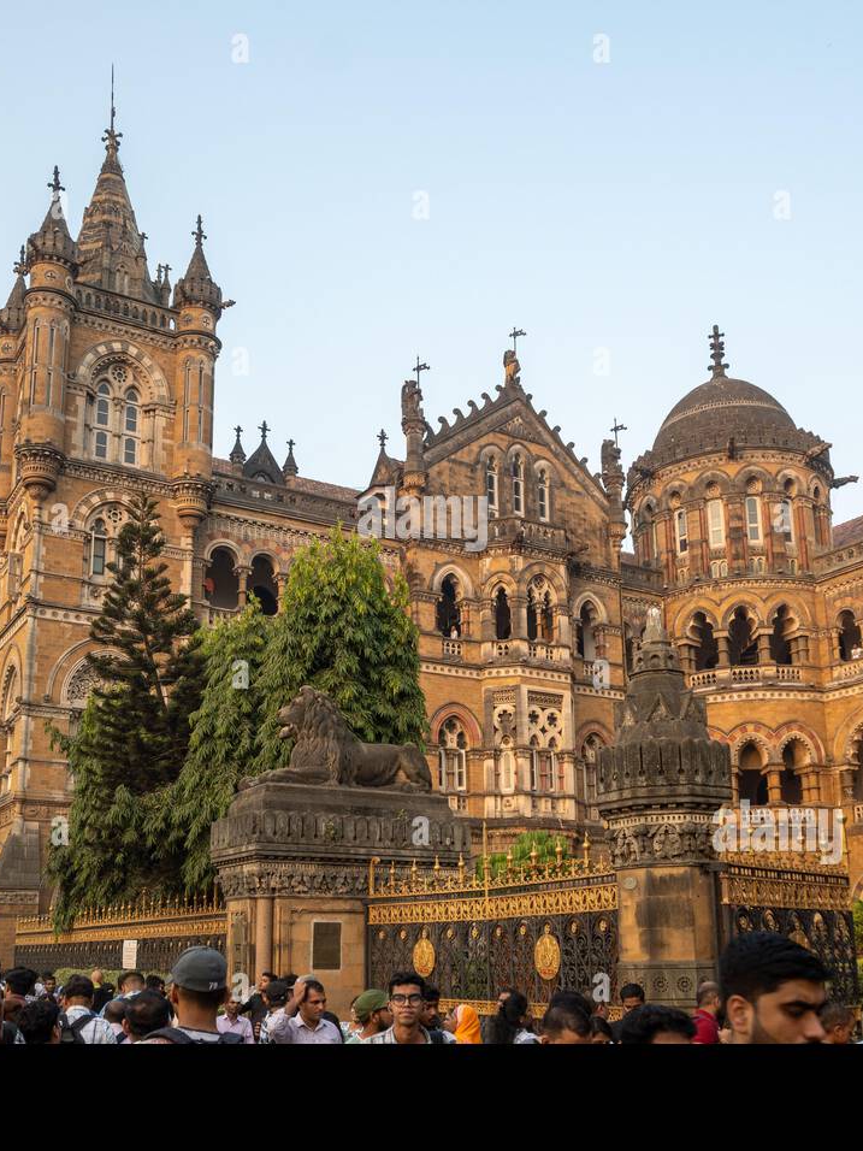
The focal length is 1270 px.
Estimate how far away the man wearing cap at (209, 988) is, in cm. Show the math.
Edge pixels: (191, 946), (216, 1043)
Actual size ~ 34.4 cm
Size in the image = sqrt((216 - 191)**2 + (1043 - 946)**2) = 100 px
Depth = focal length * actual size / size in the image = 1270 * 34.4 / 100 = 436.9 cm
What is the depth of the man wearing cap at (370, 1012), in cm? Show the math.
Edge pixels: (367, 989), (367, 1040)
Actual size ~ 31.0 cm
Size in the image = 1040 - 989 = 51 px
Depth = focal length * actual size / size in the image = 1270 * 31.0 / 51 = 772.0 cm
